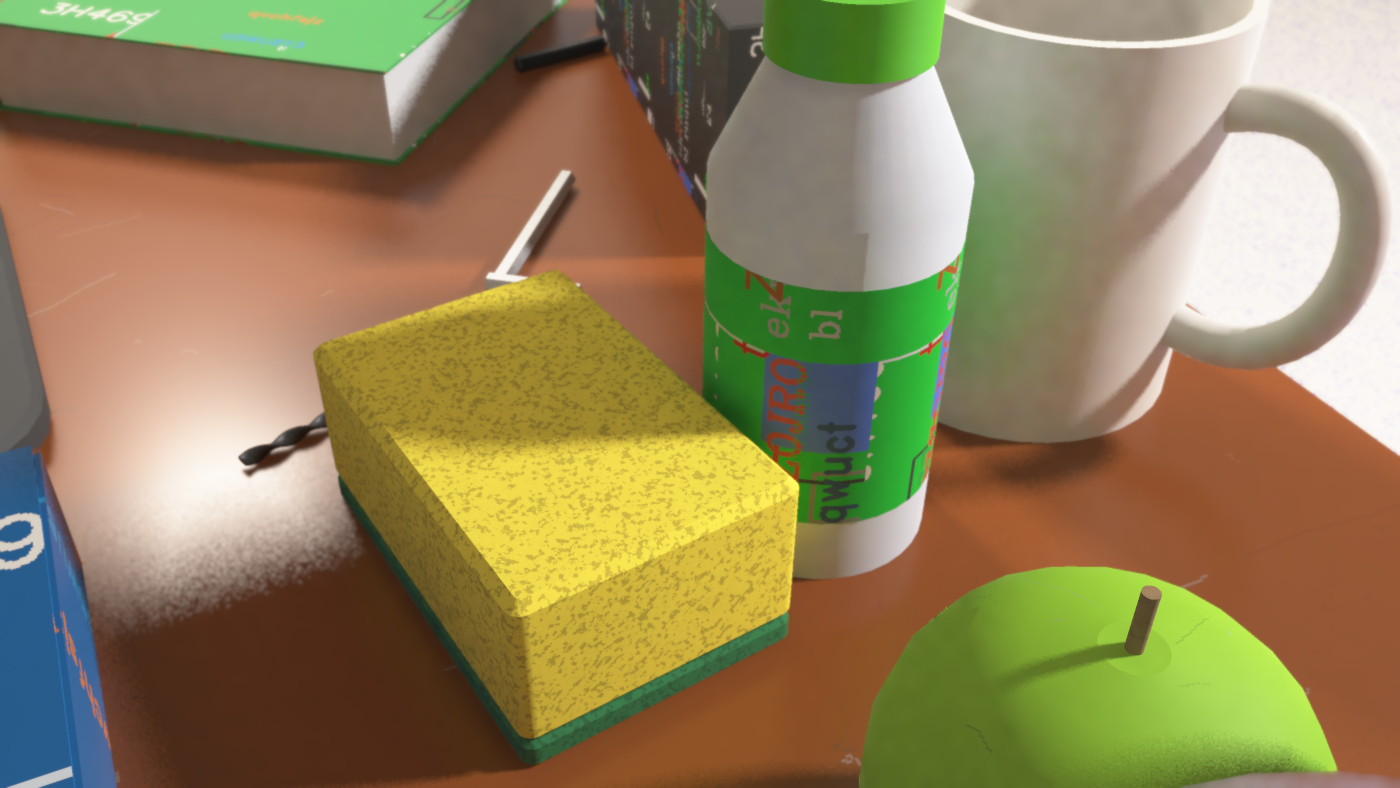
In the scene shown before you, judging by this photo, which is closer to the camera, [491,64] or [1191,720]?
[1191,720]

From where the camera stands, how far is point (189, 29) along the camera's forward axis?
412 mm

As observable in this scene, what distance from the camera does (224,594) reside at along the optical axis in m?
0.255

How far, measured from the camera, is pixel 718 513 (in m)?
0.218

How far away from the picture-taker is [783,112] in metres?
0.214

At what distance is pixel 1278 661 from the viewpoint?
0.584 ft

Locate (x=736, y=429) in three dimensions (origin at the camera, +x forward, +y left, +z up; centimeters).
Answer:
(23.7, -0.7, -0.7)

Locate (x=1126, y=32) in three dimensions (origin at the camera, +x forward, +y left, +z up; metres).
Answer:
(0.306, -0.102, 0.086)

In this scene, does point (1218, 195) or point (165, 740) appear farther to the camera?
point (1218, 195)

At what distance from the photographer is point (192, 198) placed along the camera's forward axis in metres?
0.386

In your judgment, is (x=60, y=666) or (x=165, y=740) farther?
(x=165, y=740)

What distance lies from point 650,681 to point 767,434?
0.050 metres

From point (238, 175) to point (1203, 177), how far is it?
0.924ft

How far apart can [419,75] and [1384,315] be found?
5.153 feet

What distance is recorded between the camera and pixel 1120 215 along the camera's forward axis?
263 mm

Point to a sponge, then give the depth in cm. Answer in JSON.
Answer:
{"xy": [558, 506], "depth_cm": 21.8}

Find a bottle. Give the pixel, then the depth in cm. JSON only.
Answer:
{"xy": [838, 268], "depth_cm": 21.7}

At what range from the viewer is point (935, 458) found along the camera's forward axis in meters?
0.292

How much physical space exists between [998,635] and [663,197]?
243 mm
